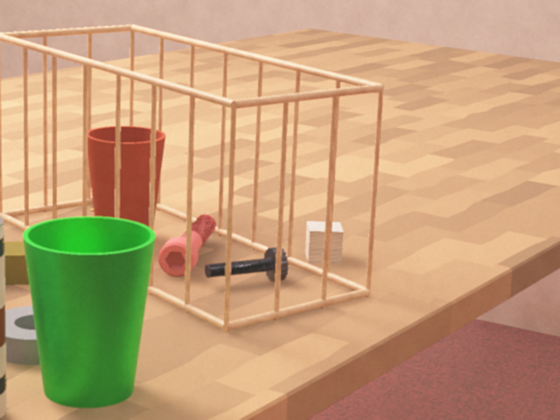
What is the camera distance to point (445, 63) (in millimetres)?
2291

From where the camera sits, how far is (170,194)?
137.6 cm

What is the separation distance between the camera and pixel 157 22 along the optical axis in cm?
379.5

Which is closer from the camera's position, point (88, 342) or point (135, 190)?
point (88, 342)

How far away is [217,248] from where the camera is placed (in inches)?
47.41

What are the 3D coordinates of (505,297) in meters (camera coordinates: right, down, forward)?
(0.202, 0.078, 1.182)

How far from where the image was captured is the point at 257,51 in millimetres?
2330

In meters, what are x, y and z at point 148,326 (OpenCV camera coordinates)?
(-0.100, 0.089, 1.004)

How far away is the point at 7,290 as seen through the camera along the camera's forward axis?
1068 millimetres

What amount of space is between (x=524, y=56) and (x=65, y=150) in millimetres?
1982

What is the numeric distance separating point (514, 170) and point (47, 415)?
84.1 centimetres

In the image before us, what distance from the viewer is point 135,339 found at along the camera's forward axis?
86.1cm

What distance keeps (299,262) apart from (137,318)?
1.038 ft

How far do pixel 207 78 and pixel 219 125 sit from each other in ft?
1.136

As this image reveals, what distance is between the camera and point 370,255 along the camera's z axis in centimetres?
108.2

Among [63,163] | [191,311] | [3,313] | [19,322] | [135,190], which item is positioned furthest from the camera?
[63,163]

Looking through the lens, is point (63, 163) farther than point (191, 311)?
Yes
